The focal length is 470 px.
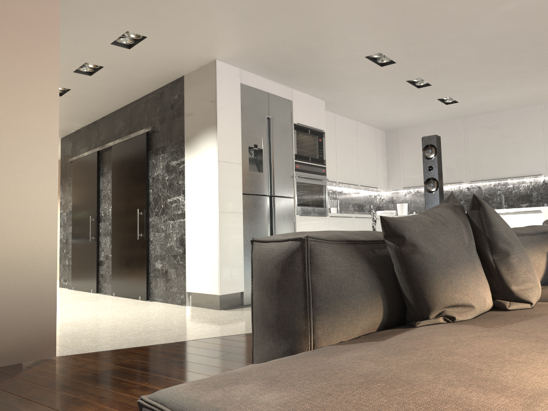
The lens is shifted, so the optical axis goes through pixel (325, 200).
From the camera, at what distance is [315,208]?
234 inches

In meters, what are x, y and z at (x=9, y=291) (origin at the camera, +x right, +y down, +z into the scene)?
(-1.84, 0.53, 2.74)

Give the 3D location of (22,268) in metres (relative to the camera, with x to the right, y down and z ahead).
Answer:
(-1.80, 0.40, 2.79)

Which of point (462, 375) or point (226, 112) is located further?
point (226, 112)

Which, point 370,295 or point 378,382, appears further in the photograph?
point 370,295

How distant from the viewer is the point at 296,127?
576 cm

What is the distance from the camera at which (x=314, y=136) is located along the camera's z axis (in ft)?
19.9

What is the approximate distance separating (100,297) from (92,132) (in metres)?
2.51

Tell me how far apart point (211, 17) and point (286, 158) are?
2.02 m

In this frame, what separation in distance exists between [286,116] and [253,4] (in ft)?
6.60

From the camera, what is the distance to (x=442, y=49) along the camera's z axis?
4.68m

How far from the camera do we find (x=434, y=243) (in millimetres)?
1365

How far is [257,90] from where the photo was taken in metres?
5.21

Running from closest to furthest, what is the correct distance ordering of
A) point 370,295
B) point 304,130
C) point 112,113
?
1. point 370,295
2. point 304,130
3. point 112,113

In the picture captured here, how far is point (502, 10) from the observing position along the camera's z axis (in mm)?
3891

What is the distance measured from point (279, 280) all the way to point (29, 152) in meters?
2.34

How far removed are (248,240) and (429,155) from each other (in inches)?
103

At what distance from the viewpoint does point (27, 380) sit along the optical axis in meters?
2.39

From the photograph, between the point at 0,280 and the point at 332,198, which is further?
the point at 332,198

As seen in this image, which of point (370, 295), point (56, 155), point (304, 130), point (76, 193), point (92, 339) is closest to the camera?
point (370, 295)

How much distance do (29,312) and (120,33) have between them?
2481 millimetres

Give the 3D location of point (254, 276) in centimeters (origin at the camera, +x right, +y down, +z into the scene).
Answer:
(-21, 23, 142)

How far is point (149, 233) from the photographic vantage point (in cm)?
562
